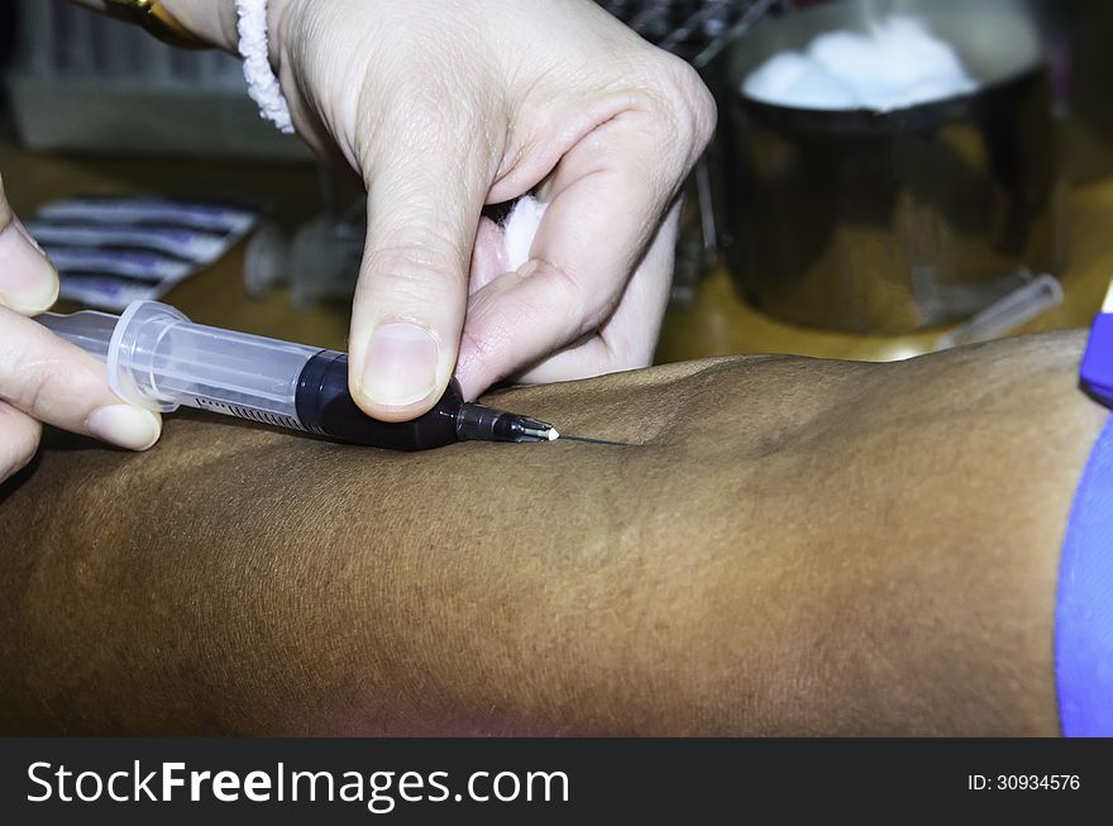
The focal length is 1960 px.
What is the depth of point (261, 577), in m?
0.306
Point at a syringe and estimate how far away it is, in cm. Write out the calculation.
Location: (263, 381)
Edges: (39, 320), (555, 438)
Size in the image = sqrt((555 - 39)**2 + (438 - 320)**2) = 529 px
Actual size ~ 8.9 cm
Depth = focal length * actual size / size in the image = 1960 * 8.9 / 529 = 33.0 cm
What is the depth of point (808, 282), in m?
0.488
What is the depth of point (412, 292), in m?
0.315
